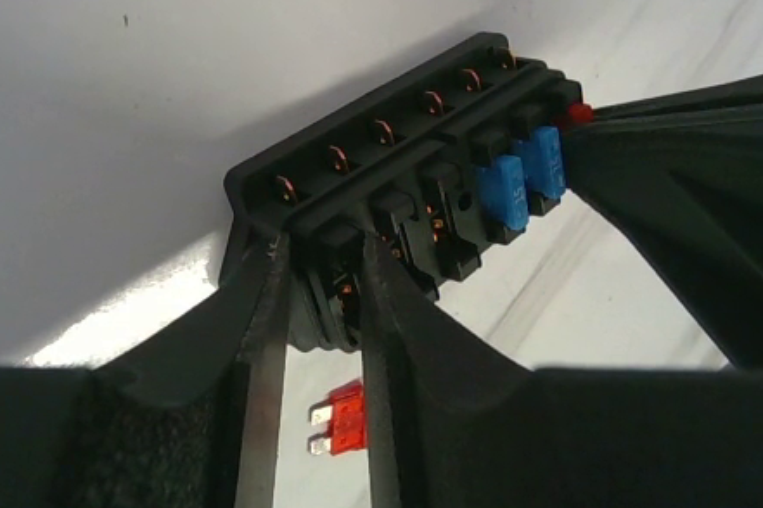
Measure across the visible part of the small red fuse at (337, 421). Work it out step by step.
Physical size ≈ 1.9 cm
Endpoints: (337, 389), (337, 453)
Apparent size = 453 - 389 = 64 px
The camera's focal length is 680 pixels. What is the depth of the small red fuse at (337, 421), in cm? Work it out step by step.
Depth = focal length × physical size / apparent size = 680 × 1.9 / 64 = 20.2 cm
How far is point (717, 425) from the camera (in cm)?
3.2
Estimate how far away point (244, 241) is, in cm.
15.4
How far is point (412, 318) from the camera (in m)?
0.099
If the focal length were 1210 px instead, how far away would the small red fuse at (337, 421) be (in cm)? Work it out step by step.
Depth = focal length × physical size / apparent size = 1210 × 1.9 / 64 = 35.9 cm
